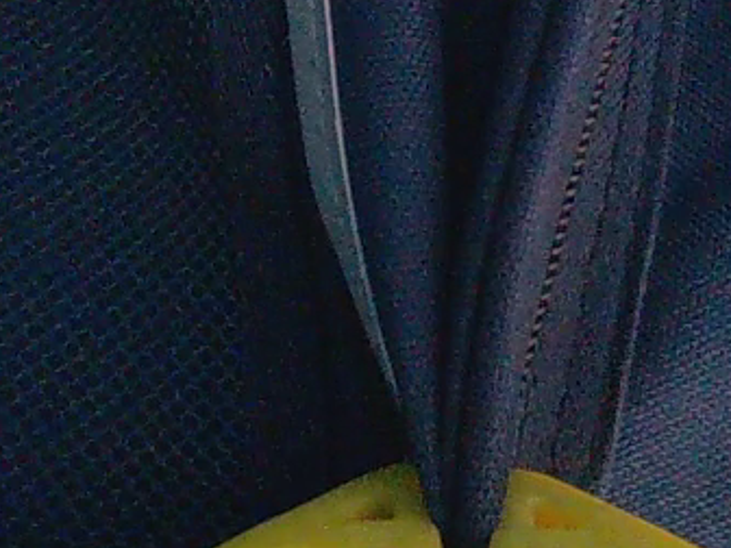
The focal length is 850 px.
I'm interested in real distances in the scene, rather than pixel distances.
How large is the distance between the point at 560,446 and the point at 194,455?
40mm

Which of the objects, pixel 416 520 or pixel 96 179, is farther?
pixel 96 179

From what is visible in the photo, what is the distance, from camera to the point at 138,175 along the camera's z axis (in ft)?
0.34

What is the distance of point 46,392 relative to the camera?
0.328 ft

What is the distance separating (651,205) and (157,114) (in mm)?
62

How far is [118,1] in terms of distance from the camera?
10.9cm

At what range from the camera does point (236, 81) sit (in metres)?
0.10

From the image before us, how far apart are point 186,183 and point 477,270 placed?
0.138 feet

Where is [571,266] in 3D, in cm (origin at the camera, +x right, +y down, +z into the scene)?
(2.2, -0.1, 8.9)

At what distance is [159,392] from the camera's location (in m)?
0.10

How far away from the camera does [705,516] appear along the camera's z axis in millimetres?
98

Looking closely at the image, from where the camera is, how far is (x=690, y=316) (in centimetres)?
9.9

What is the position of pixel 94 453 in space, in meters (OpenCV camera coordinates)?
(-0.029, 0.020, 0.098)

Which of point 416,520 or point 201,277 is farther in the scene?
point 201,277

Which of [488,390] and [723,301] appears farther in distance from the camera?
[723,301]

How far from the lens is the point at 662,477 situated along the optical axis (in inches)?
3.82
